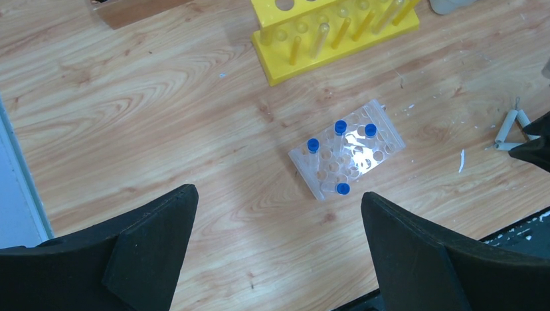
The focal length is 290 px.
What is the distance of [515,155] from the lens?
0.367 m

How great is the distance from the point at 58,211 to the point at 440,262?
1.487 ft

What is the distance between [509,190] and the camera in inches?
15.86

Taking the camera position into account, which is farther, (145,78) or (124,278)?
(145,78)

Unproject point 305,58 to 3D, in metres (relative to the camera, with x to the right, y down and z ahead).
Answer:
(0.042, -0.134, 0.395)

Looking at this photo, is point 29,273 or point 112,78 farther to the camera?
point 112,78

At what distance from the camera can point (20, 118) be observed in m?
0.388

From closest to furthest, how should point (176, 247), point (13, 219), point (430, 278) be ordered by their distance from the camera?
point (430, 278) < point (176, 247) < point (13, 219)

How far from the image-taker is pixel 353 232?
0.391 meters

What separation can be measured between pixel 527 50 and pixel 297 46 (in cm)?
36.4

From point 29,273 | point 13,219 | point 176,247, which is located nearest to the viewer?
point 29,273

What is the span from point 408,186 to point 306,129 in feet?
0.541

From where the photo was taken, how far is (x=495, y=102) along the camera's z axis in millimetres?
413

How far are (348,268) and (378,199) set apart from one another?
0.978 ft

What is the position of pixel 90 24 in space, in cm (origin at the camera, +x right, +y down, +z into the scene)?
(-25.9, -18.3, 40.2)

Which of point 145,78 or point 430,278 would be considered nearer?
point 430,278

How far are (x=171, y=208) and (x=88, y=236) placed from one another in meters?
0.036

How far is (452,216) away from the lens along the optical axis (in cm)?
39.7

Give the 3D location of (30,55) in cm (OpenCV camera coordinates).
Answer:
(-33.6, -13.7, 39.5)

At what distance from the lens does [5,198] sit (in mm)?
369

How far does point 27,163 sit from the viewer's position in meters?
0.384

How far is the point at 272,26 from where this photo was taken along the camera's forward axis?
0.322 m

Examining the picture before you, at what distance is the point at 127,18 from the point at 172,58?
3.07 inches
